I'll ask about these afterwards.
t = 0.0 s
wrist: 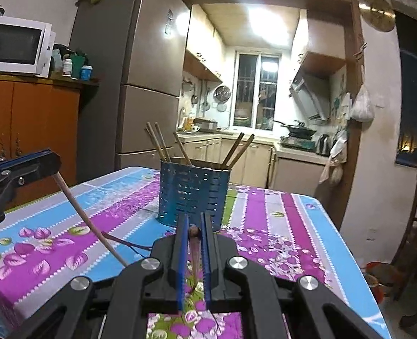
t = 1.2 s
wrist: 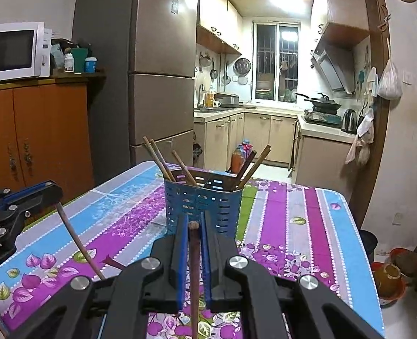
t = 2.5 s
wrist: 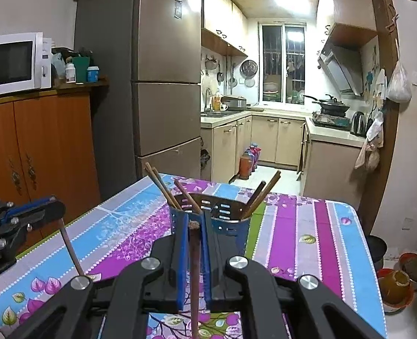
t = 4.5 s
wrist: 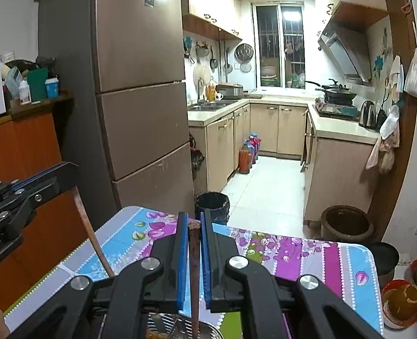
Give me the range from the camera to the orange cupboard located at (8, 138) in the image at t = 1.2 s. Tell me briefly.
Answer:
0.63 meters.
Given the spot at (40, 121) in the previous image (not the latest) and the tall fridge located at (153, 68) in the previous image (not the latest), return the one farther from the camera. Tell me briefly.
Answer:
the tall fridge located at (153, 68) in the previous image (not the latest)
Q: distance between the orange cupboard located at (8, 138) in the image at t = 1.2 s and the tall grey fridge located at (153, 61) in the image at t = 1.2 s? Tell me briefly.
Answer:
Straight line: 0.76 meters.
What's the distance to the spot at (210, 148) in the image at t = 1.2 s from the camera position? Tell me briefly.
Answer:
The depth is 2.10 meters.
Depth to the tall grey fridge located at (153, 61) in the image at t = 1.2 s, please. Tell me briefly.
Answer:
1.00 meters, roughly.
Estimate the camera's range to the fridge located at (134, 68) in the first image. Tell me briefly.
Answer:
Roughly 1.01 meters from the viewpoint.
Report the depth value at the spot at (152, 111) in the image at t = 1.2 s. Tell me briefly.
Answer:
Its depth is about 1.08 meters.
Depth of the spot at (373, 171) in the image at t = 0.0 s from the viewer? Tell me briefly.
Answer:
Roughly 1.33 meters.
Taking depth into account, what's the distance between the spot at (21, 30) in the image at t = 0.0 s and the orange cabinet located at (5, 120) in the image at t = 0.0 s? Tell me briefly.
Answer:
Estimated: 0.38 meters.
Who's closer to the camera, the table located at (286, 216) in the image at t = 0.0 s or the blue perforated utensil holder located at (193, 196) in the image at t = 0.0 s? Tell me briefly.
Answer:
Pretty sure it's the blue perforated utensil holder.
